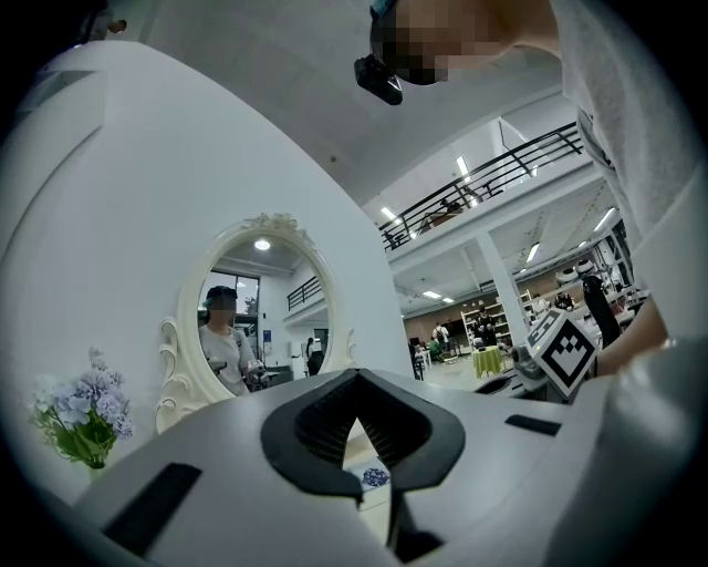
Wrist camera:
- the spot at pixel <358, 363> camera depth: 0.617 m.
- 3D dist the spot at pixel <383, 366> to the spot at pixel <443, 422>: 0.769 m.
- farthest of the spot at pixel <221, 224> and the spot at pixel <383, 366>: The spot at pixel <383, 366>.
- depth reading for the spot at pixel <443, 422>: 0.049 m.
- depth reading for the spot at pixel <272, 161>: 0.585 m.
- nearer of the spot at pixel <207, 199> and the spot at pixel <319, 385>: The spot at pixel <319, 385>.
